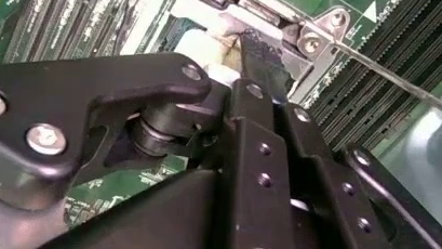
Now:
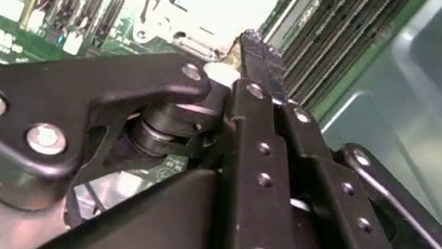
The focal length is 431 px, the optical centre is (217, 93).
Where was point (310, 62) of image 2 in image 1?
hidden
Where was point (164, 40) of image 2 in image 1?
hidden
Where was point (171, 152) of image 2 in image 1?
on the gripper
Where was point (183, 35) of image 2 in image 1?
hidden
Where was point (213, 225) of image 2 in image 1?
on the gripper
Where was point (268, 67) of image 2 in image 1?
on the gripper
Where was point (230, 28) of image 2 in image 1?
hidden
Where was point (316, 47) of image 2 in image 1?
hidden
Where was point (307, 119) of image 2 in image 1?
on the gripper
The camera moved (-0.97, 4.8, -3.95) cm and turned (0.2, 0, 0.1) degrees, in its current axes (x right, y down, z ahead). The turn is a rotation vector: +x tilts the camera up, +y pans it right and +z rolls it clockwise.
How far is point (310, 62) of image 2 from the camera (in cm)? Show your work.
Same point in image 1: hidden, so can't triangulate
Depth by eye ≈ 24.0 cm
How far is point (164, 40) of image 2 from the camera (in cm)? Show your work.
Same point in image 1: hidden, so can't triangulate
Depth by eye ≈ 23.3 cm
